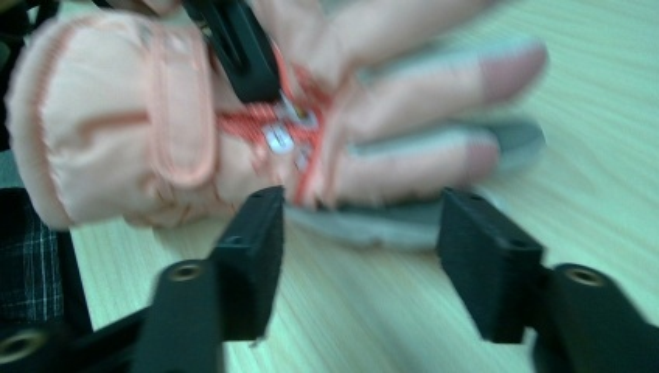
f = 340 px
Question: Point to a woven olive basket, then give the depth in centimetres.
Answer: I can't spot any woven olive basket.

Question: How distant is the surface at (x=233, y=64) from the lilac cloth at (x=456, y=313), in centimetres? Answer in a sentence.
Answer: I don't see the lilac cloth anywhere in the frame.

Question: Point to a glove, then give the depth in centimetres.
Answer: (x=117, y=117), 14.3 centimeters

